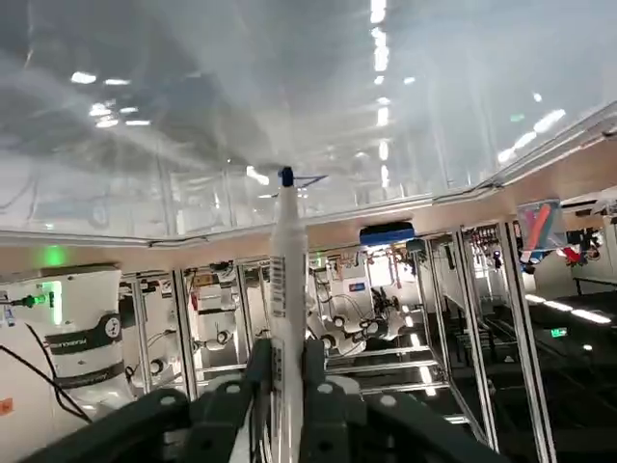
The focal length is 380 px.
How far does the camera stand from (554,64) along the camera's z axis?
104mm

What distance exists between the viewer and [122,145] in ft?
0.390

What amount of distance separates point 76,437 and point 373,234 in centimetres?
67.4

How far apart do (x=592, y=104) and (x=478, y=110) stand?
49 mm

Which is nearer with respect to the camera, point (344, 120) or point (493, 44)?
point (493, 44)

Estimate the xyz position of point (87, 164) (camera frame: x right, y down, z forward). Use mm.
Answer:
(-79, -26, 131)

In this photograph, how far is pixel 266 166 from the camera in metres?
0.166

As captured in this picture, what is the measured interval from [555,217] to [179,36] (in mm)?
831

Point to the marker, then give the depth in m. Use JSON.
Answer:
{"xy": [287, 290], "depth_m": 0.138}

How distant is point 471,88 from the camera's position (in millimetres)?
113

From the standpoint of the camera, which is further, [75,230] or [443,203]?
[443,203]

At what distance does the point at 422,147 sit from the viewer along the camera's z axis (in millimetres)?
170

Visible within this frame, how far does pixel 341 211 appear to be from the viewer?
1.054 ft

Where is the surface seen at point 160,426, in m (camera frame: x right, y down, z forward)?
(-0.039, 0.050, 0.097)

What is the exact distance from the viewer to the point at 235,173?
170mm

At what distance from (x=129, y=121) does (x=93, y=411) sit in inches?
29.38

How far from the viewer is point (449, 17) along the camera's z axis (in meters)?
0.076

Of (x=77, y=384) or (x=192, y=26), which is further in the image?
(x=77, y=384)
